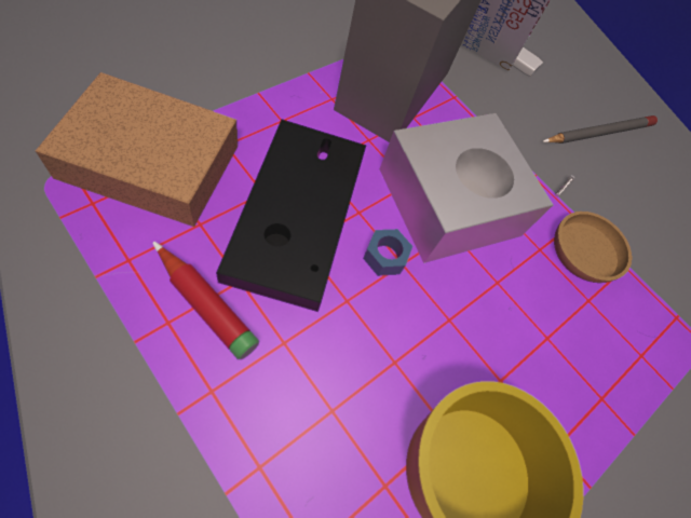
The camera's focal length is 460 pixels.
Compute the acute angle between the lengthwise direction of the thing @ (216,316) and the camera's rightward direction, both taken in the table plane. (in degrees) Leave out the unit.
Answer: 46
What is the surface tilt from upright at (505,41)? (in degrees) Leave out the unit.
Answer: 22
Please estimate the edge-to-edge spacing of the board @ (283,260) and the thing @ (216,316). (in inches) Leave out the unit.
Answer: 0.2
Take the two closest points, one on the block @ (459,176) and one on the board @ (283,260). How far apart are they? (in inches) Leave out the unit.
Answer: 0.5
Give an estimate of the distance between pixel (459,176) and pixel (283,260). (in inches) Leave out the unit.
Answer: 5.6
